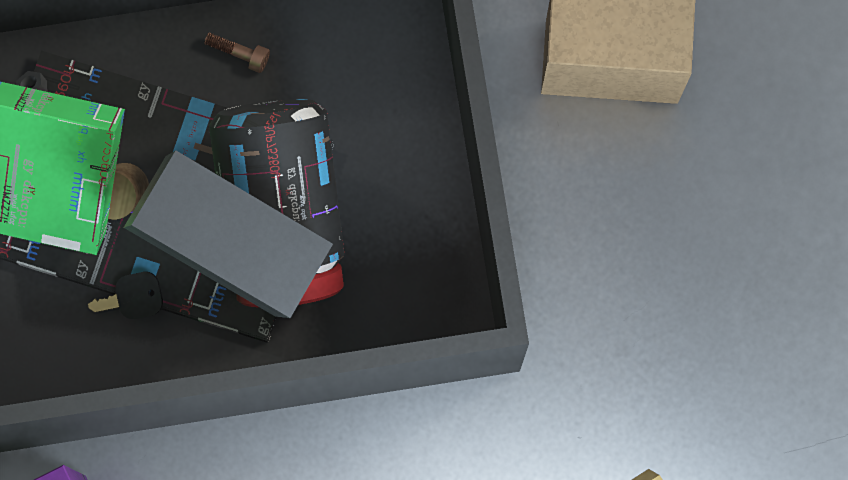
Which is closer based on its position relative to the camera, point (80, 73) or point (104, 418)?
point (104, 418)

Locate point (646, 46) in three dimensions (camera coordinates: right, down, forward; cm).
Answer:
(12.6, -11.0, 123.8)

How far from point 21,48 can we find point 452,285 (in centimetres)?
29.6

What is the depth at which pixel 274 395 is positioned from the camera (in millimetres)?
1207

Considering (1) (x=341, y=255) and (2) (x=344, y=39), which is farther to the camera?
(2) (x=344, y=39)

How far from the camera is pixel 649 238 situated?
129.1cm

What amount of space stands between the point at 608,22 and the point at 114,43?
0.30 m

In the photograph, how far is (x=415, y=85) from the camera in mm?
1305

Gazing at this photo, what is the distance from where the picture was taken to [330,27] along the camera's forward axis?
4.305 ft

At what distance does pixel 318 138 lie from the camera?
3.966 feet

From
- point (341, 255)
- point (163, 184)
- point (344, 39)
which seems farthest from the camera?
point (344, 39)

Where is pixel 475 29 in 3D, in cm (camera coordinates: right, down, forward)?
(2.8, -11.5, 119.0)

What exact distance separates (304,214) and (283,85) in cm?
12.8

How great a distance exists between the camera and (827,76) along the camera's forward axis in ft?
4.29

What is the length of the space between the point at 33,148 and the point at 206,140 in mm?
121

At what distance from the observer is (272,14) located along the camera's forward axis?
4.310 ft

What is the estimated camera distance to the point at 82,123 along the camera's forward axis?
1196mm
